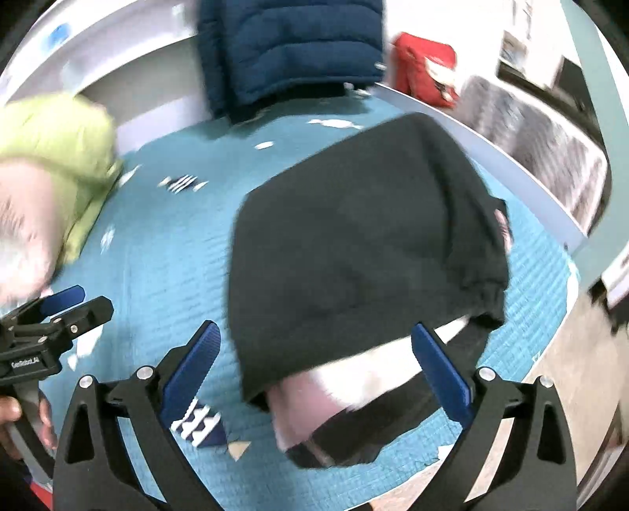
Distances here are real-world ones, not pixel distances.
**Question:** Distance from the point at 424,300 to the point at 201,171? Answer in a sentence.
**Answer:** From the point at 201,171 to the point at 424,300 it is 621 mm.

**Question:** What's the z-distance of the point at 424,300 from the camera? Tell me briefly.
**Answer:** The scene depth at the point at 424,300 is 163 mm.

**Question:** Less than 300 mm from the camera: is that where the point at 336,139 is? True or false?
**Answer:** false

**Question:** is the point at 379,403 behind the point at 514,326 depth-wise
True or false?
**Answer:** false

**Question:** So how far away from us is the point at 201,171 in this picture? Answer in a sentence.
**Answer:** The point at 201,171 appears at a camera distance of 576 mm.

